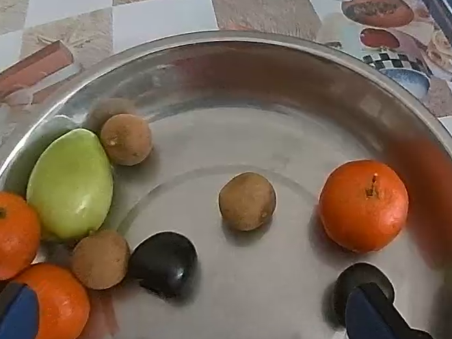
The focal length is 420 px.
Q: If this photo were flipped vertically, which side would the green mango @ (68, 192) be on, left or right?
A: left
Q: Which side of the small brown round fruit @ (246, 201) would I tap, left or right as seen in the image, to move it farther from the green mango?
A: left
